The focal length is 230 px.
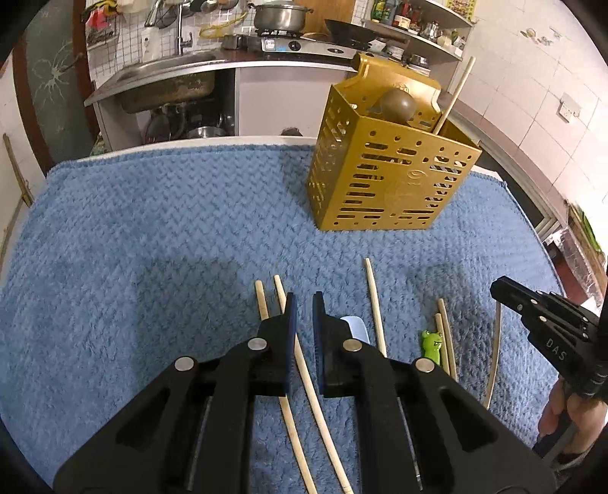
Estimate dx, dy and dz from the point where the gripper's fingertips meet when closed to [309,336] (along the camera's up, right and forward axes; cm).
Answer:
(-4.0, 0.5, 4.6)

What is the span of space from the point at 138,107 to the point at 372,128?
1.00 metres

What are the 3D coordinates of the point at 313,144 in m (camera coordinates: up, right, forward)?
(0.149, 0.015, 0.337)

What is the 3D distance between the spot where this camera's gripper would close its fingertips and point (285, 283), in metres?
0.07

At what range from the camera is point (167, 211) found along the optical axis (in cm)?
22.3

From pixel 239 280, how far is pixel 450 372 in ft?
0.72

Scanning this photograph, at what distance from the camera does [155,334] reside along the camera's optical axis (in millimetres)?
152

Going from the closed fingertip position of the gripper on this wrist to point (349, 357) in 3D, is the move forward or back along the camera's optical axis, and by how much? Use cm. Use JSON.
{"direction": "back", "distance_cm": 5.7}

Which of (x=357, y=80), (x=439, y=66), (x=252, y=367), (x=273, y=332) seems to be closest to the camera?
(x=252, y=367)

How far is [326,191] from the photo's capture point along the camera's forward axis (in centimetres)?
21.6

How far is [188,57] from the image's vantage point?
0.74m

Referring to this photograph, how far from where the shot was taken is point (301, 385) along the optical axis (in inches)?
6.02

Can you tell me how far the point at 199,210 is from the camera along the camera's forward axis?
0.23 metres

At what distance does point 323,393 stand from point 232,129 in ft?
3.58

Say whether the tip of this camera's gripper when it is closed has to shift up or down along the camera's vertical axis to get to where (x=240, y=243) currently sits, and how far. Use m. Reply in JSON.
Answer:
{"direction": "up", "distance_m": 0.034}

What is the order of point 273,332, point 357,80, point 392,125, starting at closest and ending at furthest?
1. point 273,332
2. point 392,125
3. point 357,80

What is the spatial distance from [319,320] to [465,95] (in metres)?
1.85

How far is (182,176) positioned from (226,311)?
183mm

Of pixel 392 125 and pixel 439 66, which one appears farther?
pixel 439 66

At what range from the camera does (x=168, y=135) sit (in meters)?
1.05

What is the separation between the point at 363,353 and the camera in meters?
0.07

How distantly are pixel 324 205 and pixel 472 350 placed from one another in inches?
8.86

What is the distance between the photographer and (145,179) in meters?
0.25

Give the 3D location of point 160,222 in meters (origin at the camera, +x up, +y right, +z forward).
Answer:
(0.021, -0.151, 0.213)

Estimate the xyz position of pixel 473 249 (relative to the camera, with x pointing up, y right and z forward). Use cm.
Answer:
(-1.1, 24.3, 27.3)

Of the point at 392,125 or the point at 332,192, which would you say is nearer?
the point at 392,125

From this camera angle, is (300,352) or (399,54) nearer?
(300,352)
